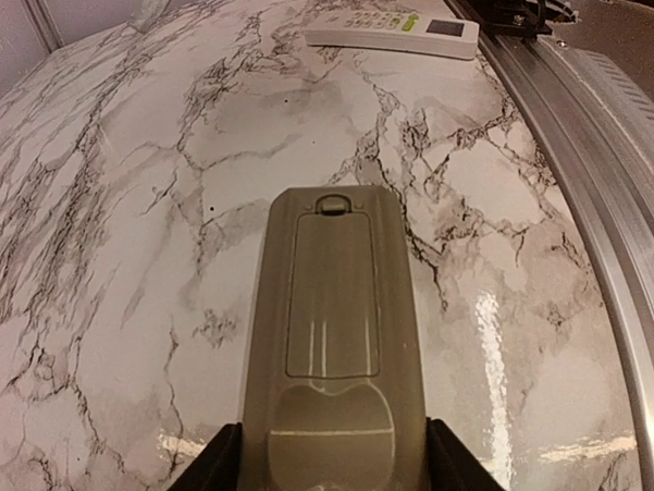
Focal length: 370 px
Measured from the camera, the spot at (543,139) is 6.7 in away.
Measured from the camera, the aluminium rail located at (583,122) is 7.0 in away.
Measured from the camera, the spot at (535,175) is 6.1 in away.
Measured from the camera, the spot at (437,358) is 4.3 in away.
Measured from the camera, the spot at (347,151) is 7.0 in away.
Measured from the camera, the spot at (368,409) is 3.2 in away.
